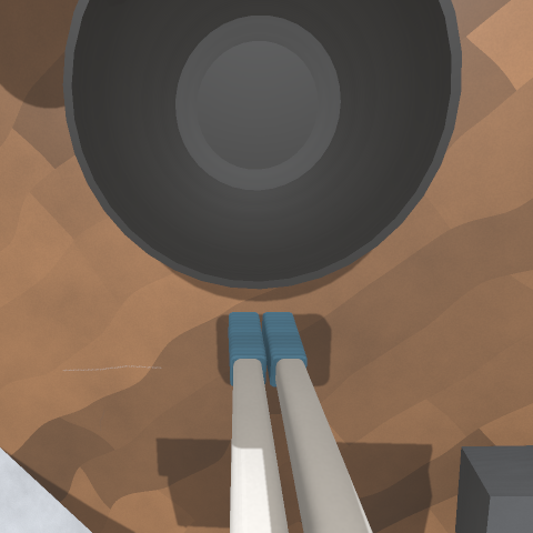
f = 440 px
By how much should the gripper move forward to bring its tips level with the bowl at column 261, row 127? Roughly is fine. 7 centimeters
How much lateral travel brings the tool tip in line with the block at column 515, row 492? Roughly is fine. right by 12 centimeters
how far up or down should you move the gripper, in its own frame, to line up on the block at column 515, row 492? Roughly is fine. down by 10 centimeters
Determine the lateral and vertical displacement of the end effector required to align it with the bowl in the gripper's frame. Roughly is fine. right by 0 centimeters / up by 5 centimeters
